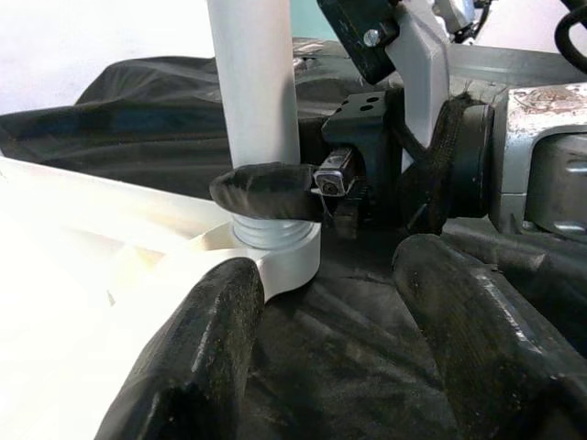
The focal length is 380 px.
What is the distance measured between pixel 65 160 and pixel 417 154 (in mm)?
365

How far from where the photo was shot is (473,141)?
145 millimetres

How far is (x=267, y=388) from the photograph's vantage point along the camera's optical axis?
18.8cm

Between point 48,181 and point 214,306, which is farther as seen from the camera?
point 48,181

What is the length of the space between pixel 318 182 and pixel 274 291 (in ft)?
0.32

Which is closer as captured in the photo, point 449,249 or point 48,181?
point 449,249

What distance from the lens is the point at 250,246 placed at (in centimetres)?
21.5

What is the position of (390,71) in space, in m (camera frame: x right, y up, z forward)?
(0.038, 0.060, 0.151)

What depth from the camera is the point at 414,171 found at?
0.503 feet

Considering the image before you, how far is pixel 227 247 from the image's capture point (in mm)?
225

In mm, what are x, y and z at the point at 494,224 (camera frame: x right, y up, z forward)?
(78, -2, 146)

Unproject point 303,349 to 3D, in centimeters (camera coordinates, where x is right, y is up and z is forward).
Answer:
(0.3, -7.2, 20.4)

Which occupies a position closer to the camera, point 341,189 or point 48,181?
point 341,189

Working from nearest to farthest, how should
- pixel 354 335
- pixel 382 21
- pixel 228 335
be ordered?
pixel 228 335 < pixel 382 21 < pixel 354 335

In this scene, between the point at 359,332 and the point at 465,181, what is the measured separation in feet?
0.35

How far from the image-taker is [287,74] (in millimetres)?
176

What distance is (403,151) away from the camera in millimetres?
157

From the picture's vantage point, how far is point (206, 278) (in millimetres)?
84

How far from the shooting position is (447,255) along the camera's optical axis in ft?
0.27

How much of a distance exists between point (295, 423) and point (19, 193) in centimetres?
29.7

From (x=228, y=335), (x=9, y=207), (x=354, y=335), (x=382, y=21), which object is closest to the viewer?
(x=228, y=335)

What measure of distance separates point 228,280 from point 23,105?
54.9 centimetres

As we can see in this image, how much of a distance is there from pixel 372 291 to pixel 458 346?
162mm
